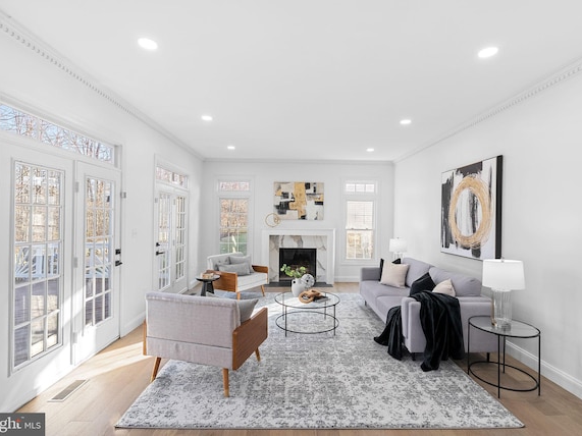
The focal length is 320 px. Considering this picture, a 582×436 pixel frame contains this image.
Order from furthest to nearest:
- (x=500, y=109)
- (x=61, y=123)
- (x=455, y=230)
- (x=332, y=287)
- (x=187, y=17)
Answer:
(x=332, y=287) > (x=455, y=230) > (x=500, y=109) > (x=61, y=123) > (x=187, y=17)

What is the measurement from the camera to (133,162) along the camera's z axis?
406 centimetres

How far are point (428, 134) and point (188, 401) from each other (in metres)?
4.59

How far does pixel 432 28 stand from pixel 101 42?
95.6 inches

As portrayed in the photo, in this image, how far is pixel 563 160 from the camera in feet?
9.03

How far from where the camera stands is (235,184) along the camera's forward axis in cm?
706

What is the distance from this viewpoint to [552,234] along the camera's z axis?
2.84 m

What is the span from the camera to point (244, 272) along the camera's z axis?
578 centimetres

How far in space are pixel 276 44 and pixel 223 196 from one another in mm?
4880

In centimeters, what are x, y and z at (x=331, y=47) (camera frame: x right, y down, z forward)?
(31, -131, 244)

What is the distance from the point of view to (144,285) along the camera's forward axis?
4.42 m

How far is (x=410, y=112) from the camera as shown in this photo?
12.7 ft

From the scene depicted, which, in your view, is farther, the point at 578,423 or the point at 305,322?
the point at 305,322

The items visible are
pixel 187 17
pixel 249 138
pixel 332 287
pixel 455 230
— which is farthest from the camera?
pixel 332 287

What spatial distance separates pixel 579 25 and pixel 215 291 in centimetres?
516

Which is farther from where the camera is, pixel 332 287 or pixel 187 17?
pixel 332 287

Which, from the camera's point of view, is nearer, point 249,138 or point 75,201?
point 75,201

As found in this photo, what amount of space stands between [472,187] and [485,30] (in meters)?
2.23

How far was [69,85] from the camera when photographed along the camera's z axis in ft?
9.62

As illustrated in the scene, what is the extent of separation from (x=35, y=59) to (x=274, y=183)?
15.6 feet

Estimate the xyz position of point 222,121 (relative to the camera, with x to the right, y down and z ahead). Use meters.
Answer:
(-0.93, -1.31, 4.38)

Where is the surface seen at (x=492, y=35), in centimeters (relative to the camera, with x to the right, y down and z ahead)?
(143, -129, 221)

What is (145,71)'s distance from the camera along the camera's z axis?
9.69 feet
